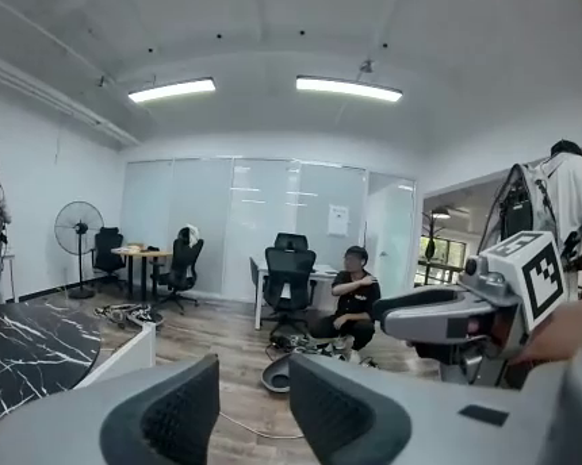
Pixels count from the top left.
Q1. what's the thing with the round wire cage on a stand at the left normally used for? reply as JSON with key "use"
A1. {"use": "moving air to cool people or a room"}

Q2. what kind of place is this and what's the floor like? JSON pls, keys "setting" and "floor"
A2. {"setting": "office or workspace", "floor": "wood-look planks"}

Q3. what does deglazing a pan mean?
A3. Loosening browned bits with liquid

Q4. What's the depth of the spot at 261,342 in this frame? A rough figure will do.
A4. About 1.9 m

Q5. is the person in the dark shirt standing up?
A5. No, they're crouched or sitting low near the floor.

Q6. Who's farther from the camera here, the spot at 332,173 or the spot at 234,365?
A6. The spot at 332,173

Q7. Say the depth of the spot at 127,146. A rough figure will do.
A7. About 3.0 m

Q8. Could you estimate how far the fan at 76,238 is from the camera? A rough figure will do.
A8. About 1.9 m

